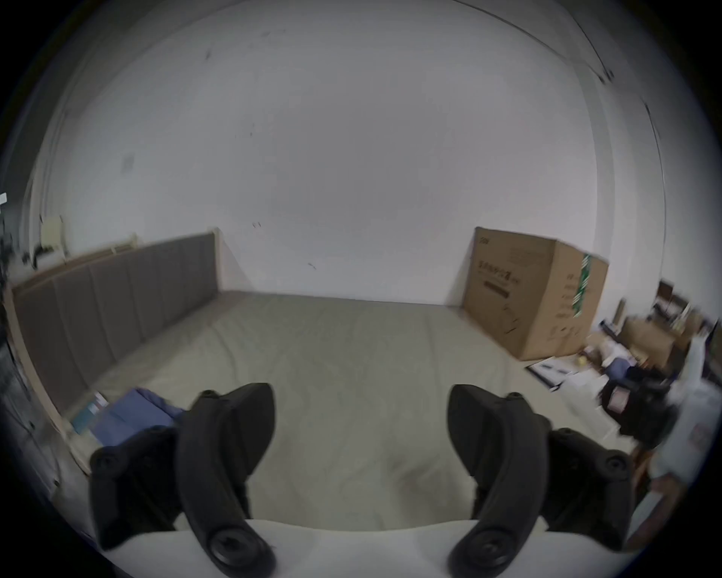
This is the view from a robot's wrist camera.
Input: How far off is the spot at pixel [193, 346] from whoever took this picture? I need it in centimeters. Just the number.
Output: 58.0
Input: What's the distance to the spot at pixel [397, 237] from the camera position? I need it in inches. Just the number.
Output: 44.2
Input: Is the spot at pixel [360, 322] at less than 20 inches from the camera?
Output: no
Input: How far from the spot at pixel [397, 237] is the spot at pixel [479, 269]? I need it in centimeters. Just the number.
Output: 49.9
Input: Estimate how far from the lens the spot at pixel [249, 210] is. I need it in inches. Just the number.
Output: 41.1
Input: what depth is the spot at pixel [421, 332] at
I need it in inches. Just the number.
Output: 34.6
